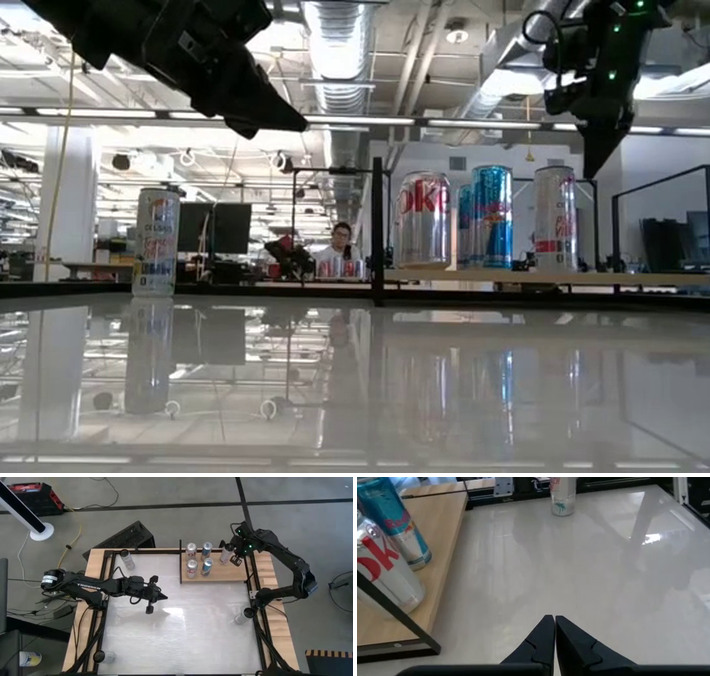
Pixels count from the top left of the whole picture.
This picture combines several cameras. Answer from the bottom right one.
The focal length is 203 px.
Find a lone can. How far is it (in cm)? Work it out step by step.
Position in the image: (562, 494)
Endpoints: (551, 495), (575, 495)
Apparent size = 575 - 551 = 24 px
Actual size ≈ 5.4 cm
Distance from the camera = focal length × actual size / apparent size = 203 × 5.4 / 24 = 45.7 cm
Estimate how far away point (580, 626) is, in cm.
29.3
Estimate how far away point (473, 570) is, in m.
0.38
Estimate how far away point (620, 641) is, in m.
0.27
